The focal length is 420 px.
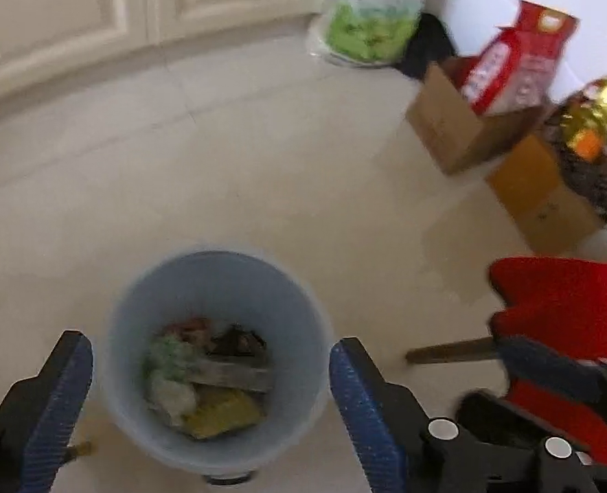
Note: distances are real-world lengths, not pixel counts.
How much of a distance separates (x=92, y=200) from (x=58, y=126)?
16.2cm

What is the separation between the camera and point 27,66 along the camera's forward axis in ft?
1.686

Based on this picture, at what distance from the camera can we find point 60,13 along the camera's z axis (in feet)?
1.569

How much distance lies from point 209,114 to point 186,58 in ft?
0.462

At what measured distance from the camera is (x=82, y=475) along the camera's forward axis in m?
0.476

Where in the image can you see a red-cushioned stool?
(599, 323)

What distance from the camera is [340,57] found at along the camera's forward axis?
0.852m

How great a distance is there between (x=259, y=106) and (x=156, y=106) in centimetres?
18.2

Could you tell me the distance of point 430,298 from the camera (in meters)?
0.699

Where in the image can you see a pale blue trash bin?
(139, 303)

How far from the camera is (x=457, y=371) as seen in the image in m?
0.668

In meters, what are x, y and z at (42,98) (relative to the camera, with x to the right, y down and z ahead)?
(-0.450, -0.260, 0.633)

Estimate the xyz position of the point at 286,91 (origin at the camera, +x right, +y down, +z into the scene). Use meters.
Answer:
(-0.025, -0.287, 0.779)

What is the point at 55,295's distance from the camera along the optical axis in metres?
0.543

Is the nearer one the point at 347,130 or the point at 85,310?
the point at 85,310

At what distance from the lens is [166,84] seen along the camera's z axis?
28.21 inches

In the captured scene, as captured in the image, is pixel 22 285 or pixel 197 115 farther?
pixel 197 115

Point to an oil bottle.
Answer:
(599, 110)

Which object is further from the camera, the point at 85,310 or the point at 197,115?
the point at 197,115

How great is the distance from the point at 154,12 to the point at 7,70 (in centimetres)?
24.7
